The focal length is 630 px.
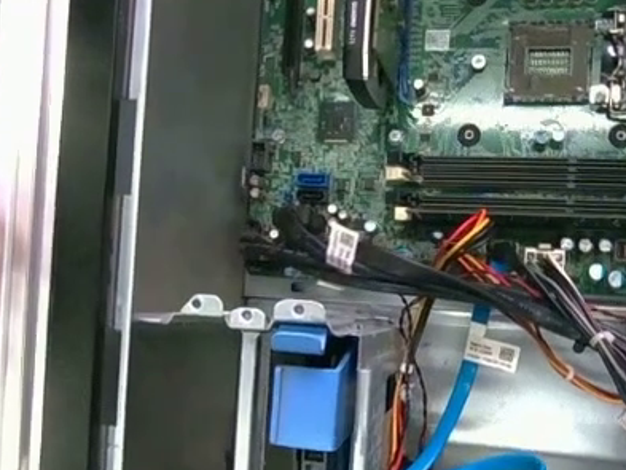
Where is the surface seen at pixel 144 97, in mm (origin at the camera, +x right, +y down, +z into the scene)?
(-56, -45, 216)

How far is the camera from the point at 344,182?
1.140 feet

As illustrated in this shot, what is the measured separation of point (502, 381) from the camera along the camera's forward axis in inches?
13.02

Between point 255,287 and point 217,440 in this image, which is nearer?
point 217,440

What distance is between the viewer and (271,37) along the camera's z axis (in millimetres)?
369

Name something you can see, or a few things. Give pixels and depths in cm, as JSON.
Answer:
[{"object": "motherboard", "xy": [550, 141], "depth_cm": 32.1}]

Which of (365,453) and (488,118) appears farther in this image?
(488,118)

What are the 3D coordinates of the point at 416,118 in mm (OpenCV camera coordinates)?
(55, -62, 342)

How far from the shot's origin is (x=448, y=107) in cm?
33.8

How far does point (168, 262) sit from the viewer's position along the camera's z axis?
25.1cm

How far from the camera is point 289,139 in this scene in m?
0.360

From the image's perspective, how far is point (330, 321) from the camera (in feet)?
0.672

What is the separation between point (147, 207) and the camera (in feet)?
0.727

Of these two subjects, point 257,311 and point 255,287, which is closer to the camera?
point 257,311

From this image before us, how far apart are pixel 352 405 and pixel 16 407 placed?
0.297m

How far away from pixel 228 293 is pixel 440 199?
0.400 ft

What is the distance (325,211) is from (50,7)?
244mm

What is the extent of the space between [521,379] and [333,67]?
198 millimetres
